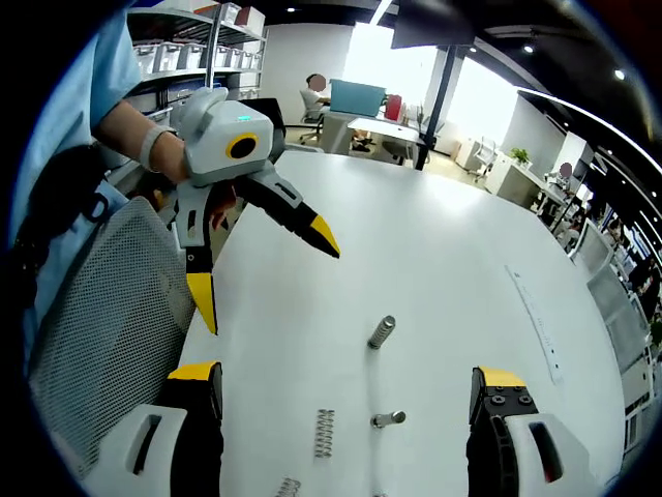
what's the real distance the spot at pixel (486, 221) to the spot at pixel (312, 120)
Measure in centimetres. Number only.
357.1

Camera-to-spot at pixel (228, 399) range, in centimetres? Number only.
17.1

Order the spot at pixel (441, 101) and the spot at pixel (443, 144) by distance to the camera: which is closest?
spot at pixel (441, 101)

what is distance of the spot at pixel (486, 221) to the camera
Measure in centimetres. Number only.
53.5

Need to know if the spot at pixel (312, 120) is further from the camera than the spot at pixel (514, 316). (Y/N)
Y

